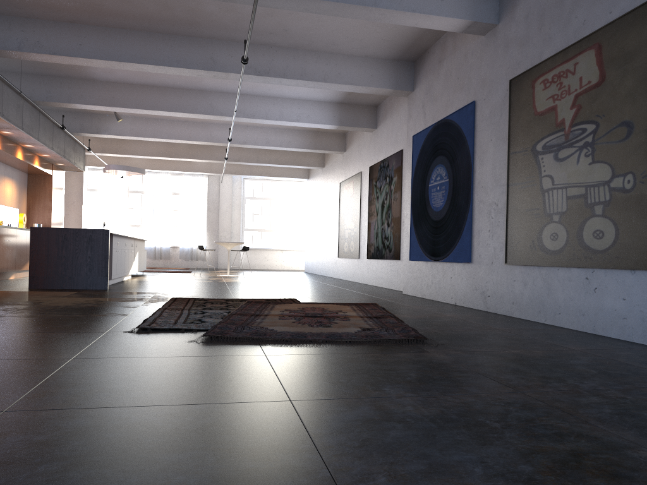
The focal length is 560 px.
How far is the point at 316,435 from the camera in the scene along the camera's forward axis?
195cm

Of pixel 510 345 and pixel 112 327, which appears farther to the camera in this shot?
pixel 112 327

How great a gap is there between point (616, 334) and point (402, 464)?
3.62 metres

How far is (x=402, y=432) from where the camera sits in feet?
6.59

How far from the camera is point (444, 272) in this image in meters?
8.09

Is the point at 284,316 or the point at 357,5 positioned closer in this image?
the point at 284,316

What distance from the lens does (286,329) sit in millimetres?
4465

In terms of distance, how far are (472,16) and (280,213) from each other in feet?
57.4

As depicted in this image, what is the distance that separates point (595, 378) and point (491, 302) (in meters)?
3.71

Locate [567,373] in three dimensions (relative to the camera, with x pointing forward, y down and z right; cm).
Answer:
(314, 67, 124)

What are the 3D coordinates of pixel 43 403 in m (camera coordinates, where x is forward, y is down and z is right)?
(2.27, 0.60, -1.23)

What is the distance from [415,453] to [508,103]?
543 cm

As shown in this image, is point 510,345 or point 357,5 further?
point 357,5

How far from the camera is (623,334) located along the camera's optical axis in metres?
4.58

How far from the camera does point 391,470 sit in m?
1.64

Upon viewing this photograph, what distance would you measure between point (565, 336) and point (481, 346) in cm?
109

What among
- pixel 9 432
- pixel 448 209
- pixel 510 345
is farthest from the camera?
pixel 448 209

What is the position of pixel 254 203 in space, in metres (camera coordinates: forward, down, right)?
(23.34, -2.16, -3.86)

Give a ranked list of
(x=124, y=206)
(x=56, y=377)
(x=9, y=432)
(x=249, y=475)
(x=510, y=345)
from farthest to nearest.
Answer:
(x=124, y=206) > (x=510, y=345) > (x=56, y=377) > (x=9, y=432) > (x=249, y=475)

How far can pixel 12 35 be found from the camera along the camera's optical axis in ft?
26.5

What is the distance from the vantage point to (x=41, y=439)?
1.83m

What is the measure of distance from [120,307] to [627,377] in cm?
511

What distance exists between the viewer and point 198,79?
10.8 metres
